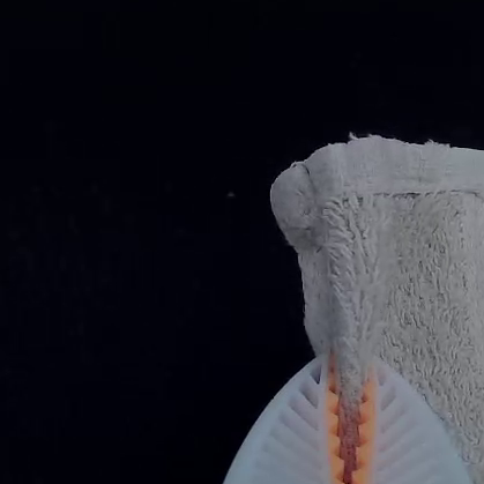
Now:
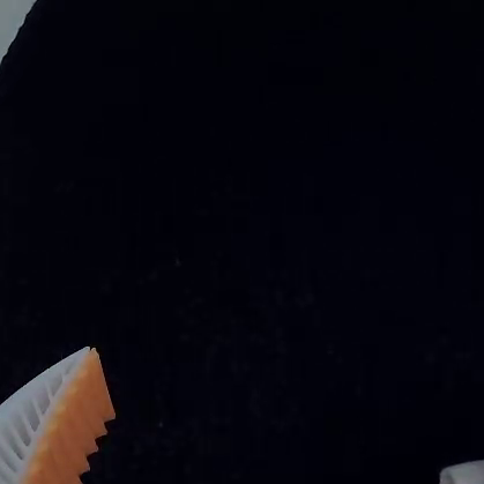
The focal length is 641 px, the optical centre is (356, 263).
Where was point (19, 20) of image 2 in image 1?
out of view
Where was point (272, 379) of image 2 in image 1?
out of view
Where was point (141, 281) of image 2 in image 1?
out of view
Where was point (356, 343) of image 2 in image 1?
[62, 426]
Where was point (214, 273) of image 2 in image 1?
out of view
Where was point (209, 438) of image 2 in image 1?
out of view
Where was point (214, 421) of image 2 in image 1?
out of view
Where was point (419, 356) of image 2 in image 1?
[131, 429]
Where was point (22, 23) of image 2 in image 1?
out of view
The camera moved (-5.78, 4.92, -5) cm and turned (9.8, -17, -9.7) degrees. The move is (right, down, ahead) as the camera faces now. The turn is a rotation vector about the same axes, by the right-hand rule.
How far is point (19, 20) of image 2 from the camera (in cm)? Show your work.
Match in image 1: out of view, so can't triangulate
Depth by eye ~ 37.3 cm
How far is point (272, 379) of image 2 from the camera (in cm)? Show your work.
Match in image 1: out of view, so can't triangulate
Depth by eye ~ 25.6 cm
